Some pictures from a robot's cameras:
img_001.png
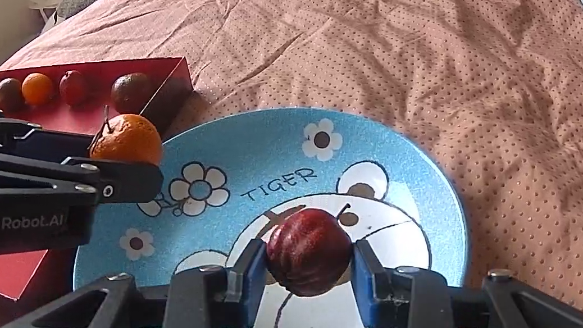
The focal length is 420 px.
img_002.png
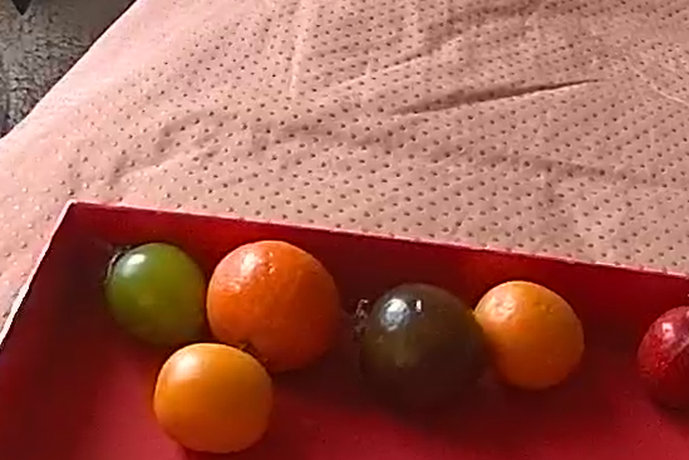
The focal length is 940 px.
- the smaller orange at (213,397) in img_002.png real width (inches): 1.3
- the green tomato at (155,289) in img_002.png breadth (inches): 1.2
